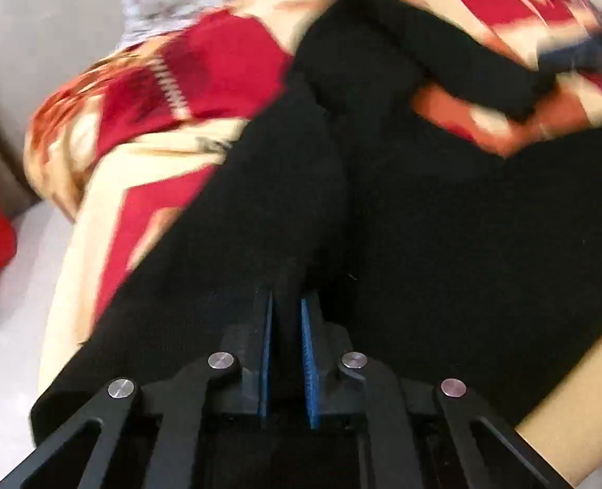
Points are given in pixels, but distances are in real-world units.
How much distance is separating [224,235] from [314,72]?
0.153 metres

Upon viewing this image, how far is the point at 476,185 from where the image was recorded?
150 mm

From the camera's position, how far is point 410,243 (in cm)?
14.2

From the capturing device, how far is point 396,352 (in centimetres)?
11.7

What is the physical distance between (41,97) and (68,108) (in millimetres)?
1085

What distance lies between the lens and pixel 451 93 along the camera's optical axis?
21.8 centimetres

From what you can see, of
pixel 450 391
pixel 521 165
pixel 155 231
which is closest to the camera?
pixel 450 391

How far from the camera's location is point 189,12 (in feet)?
2.303

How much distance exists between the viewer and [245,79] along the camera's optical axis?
287 mm

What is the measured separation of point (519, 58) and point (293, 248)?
315 millimetres

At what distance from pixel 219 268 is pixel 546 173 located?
0.187 m

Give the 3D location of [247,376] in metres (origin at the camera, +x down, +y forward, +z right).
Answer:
(0.034, 0.076, -0.013)

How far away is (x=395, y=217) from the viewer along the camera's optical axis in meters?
0.149

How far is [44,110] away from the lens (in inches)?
14.85

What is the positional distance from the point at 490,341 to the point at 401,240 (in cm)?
6.1

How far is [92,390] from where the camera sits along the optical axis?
0.099m

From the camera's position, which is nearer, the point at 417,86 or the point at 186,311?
the point at 186,311

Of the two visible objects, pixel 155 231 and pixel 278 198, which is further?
pixel 155 231

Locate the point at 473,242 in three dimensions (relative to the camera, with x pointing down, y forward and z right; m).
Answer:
(0.000, 0.135, 0.080)

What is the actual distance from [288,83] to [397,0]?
16.2 cm

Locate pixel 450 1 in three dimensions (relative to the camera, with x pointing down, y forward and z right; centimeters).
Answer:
(-28.3, 27.2, 18.5)

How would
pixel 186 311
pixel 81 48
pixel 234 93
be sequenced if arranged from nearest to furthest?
pixel 186 311
pixel 234 93
pixel 81 48

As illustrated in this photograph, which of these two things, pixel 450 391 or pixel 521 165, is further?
pixel 521 165
